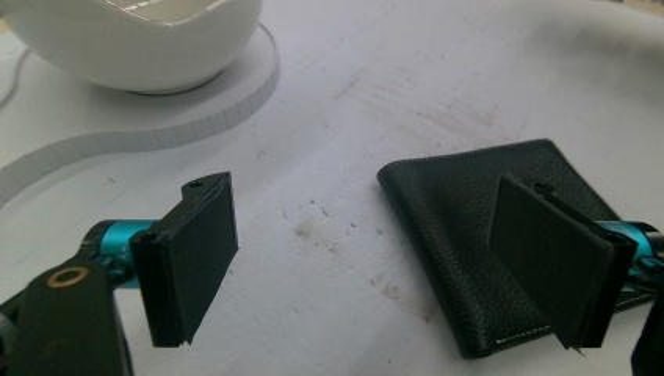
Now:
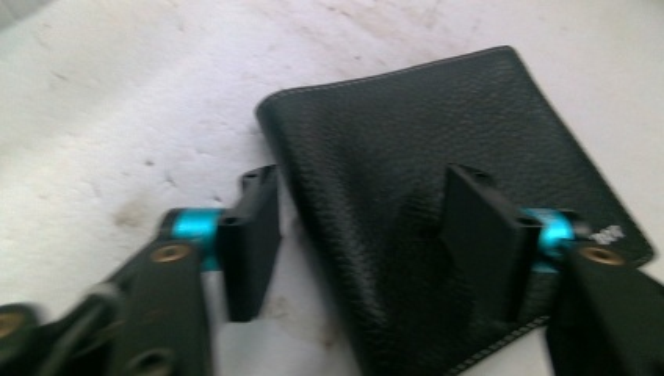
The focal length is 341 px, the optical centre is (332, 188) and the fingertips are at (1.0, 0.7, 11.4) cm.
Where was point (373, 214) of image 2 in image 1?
[457, 233]
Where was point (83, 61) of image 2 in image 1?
[273, 144]
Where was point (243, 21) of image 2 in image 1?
[362, 121]
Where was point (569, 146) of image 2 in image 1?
[599, 205]
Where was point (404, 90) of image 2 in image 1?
[474, 163]
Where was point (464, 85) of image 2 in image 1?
[516, 162]
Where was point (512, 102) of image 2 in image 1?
[552, 174]
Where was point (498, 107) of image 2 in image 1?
[542, 177]
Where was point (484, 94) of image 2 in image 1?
[531, 168]
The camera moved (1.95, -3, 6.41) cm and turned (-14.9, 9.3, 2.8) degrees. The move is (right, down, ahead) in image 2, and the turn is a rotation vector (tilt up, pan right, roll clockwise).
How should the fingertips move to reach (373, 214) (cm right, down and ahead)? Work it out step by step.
Match in image 1: (457, 233)
Lens distortion: small
With the camera's turn undone = (457, 233) rotated by (14.9, -9.3, -2.8) degrees = (397, 139)
Shift in y = 139 - 214 = -75 px
Pixels from centre = 139 - 188 = -49 px
Depth = (focal length · move down - pixels from centre · move ahead) / shift = (341 · (-3) - (-49) · 6.41) / (-75) = (-1023 - (-314.09)) / (-75) = -708.91 / (-75) = 9.5 cm
Right of the camera = (x - centre x) · depth / focal length = (373 - 332) · 9.5 / 341 = 1.1 cm
Down from the camera = (y - centre y) · depth / focal length = (214 - 188) · 9.5 / 341 = 0.7 cm
Offset = (right, down, depth) - fingertips = (1.1, 0.7, 9.5) - (1.0, 0.7, 11.4) = (0.1, 0.0, -1.9) cm
Between the fingers? yes
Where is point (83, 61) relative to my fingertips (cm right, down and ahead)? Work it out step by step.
Match in image 1: (273, 144)
Lens distortion: small
With the camera's turn undone = (273, 144) rotated by (14.9, -9.3, -2.8) degrees = (202, 49)
Shift in x = 202 - 83 = 119 px
Pixels from centre = 202 - 332 = -130 px
Depth = (focal length · move right - pixels from centre · move ahead) / shift = (341 · 1.95 - (-130) · 6.41) / 119 = (664.95 - (-833.3)) / 119 = 1498.25 / 119 = 12.6 cm
Right of the camera = (x - centre x) · depth / focal length = (83 - 332) · 12.6 / 341 = -9.2 cm
Down from the camera = (y - centre y) · depth / focal length = (61 - 188) · 12.6 / 341 = -4.7 cm
Offset = (right, down, depth) - fingertips = (-9.2, -4.7, 12.6) - (1.0, 0.7, 11.4) = (-10.2, -5.4, 1.2) cm
Between the fingers? no
